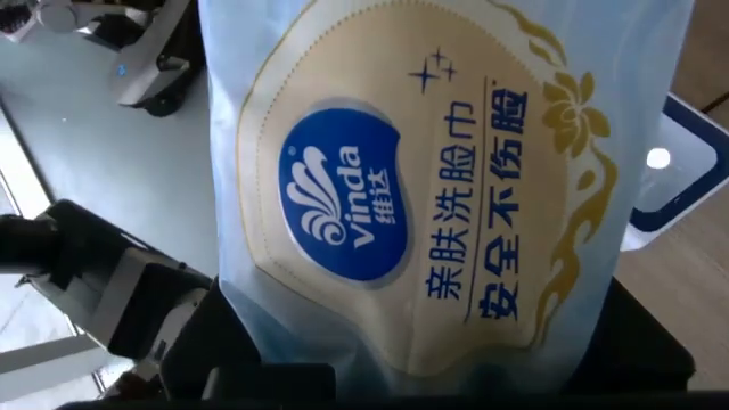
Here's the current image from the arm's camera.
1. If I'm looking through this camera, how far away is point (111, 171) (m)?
1.59 meters
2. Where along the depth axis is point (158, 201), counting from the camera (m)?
1.46 meters
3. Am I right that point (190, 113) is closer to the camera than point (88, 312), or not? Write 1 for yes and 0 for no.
0
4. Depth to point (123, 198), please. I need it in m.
1.55 meters
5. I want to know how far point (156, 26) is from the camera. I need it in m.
1.34 meters
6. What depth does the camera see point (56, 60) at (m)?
1.76 meters
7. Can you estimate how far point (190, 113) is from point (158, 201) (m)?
0.37 meters
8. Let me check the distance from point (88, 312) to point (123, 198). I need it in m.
1.17 meters
